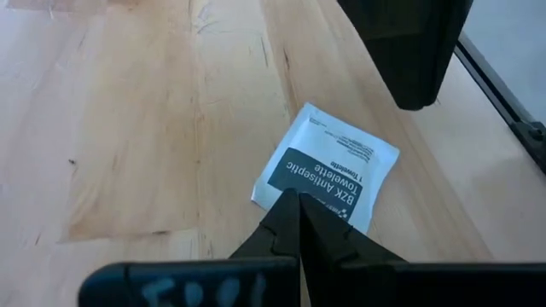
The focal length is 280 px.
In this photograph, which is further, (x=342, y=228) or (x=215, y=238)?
(x=215, y=238)

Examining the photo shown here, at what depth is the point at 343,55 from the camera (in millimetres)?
168

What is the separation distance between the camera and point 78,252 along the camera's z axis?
0.088m

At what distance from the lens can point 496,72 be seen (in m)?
0.191

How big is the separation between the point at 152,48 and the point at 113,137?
56 millimetres

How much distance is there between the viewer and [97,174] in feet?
0.336

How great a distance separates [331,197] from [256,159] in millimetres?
35

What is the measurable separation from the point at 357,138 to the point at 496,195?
0.074m

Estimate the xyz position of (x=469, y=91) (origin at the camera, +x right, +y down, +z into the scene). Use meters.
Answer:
(0.123, -0.041, 0.174)

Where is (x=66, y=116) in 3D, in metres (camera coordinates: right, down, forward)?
(-0.086, -0.016, 0.112)

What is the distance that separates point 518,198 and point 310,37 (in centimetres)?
14.1

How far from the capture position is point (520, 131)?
0.159 meters

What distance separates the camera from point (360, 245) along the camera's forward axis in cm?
6.6

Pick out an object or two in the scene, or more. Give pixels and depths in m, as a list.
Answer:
- white antiseptic towelette packet (335, 162): 0.123 m

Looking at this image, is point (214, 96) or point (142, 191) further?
point (214, 96)

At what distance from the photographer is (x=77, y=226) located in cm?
9.2

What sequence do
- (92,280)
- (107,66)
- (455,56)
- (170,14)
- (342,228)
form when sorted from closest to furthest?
(92,280) < (342,228) < (107,66) < (170,14) < (455,56)

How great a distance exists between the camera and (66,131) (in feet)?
0.356
